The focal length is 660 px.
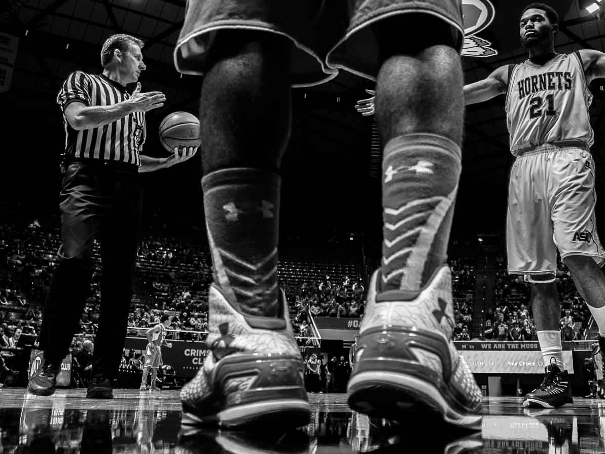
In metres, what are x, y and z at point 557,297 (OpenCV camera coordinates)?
(1.20, 0.33, 3.04)

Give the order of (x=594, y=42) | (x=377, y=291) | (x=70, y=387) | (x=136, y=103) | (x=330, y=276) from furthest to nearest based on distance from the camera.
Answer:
(x=330, y=276) > (x=594, y=42) > (x=70, y=387) > (x=136, y=103) > (x=377, y=291)

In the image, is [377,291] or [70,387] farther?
[70,387]

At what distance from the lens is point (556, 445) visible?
29.8 inches

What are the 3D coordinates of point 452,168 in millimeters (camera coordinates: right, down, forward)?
(200, -77, 863)

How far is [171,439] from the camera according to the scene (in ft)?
2.56

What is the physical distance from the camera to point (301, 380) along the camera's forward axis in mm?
857

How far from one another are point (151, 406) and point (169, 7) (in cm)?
1341

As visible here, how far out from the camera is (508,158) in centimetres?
2017

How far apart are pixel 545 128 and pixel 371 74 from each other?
2.25 m

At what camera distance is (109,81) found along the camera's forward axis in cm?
326

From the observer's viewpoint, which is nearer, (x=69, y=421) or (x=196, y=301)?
(x=69, y=421)

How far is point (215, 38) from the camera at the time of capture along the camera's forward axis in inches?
39.0

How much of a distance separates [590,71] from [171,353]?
7.75 meters

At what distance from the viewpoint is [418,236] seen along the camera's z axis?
83cm

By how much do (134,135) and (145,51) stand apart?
13351 millimetres

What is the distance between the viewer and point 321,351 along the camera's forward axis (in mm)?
11572

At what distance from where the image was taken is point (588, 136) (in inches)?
120

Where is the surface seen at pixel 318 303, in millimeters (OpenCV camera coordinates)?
(442, 2020, 17765)

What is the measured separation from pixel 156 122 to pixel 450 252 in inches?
388

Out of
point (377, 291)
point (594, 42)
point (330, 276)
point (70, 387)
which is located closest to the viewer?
point (377, 291)

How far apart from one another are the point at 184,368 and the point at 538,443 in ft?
30.5

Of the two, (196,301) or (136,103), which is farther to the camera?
(196,301)
